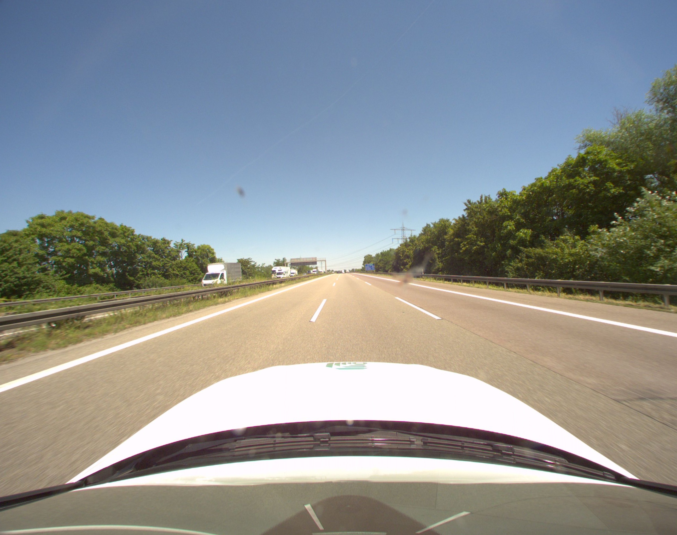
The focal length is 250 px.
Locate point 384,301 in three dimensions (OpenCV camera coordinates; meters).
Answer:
(1.90, 1.64, 11.81)

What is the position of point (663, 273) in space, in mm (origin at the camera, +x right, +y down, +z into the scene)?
(13338, 323, 10549)

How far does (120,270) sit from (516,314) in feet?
150

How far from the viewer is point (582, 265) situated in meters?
14.4

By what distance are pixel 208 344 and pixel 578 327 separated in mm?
8419

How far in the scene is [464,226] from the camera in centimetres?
2745

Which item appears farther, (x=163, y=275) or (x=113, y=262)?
(x=163, y=275)

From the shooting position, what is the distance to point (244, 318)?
8.58m

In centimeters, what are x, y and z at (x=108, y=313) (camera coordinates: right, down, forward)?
(-767, 153, 827)

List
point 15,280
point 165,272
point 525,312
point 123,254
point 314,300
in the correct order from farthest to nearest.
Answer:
point 165,272, point 123,254, point 15,280, point 314,300, point 525,312

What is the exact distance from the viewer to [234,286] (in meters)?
17.2

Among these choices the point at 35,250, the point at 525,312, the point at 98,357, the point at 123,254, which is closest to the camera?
the point at 98,357

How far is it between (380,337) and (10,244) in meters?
40.6

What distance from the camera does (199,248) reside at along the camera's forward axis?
186 ft

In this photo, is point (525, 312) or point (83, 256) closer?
point (525, 312)

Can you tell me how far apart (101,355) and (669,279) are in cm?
1867

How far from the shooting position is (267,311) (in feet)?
32.2

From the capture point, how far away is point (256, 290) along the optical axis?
20.4 m

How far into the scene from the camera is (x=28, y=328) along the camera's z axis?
242 inches

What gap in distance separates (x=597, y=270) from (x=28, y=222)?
53349 millimetres

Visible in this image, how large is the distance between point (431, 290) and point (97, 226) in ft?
130

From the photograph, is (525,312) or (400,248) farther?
(400,248)

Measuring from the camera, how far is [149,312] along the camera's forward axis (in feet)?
31.9
